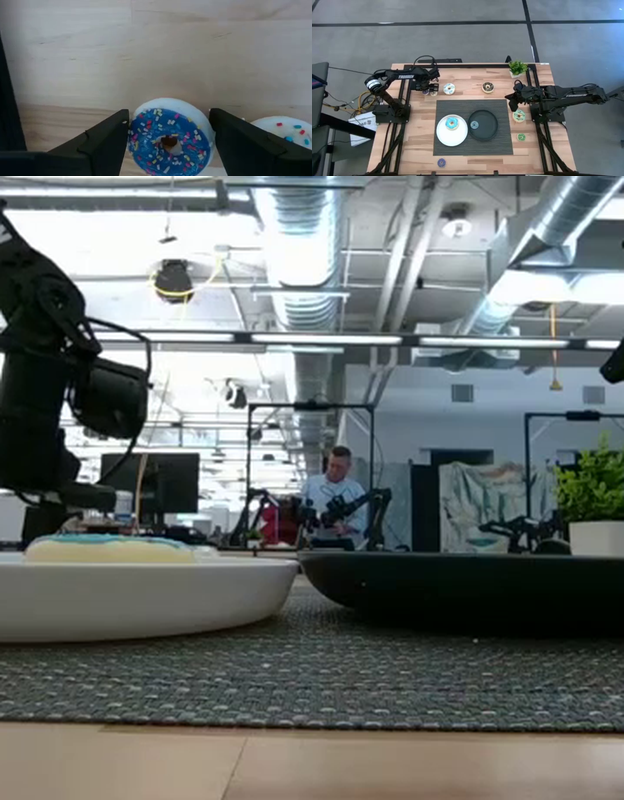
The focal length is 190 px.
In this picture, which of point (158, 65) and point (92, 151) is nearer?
point (92, 151)

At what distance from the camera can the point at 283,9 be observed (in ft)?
0.261

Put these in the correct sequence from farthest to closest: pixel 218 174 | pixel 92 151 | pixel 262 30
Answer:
pixel 218 174 → pixel 262 30 → pixel 92 151

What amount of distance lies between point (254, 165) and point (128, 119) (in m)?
0.063

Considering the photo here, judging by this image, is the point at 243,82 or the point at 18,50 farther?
the point at 18,50

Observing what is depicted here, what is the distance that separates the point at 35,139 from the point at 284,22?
6.73 inches

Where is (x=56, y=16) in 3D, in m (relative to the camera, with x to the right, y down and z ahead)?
(-0.056, -0.040, 0.103)

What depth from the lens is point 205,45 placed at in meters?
0.091

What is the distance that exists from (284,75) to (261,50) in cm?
1.6

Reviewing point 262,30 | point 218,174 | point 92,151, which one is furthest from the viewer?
point 218,174

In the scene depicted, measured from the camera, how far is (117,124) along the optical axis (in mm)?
85

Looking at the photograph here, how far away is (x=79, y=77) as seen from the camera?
4.41 inches

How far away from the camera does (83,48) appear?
0.105 m

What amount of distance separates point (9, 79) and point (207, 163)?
0.440 feet

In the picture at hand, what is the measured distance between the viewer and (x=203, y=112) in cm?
10.3

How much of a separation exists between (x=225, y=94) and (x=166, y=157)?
45 mm

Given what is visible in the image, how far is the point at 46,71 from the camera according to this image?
0.380ft

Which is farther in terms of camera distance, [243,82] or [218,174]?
[218,174]

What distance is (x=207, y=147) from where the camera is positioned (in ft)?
0.296

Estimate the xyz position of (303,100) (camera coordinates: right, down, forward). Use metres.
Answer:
(0.071, 0.006, 0.090)

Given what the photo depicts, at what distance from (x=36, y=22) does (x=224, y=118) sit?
0.382 ft

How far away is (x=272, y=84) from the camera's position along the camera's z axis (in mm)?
91

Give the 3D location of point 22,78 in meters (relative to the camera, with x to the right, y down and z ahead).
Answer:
(-0.089, -0.006, 0.122)
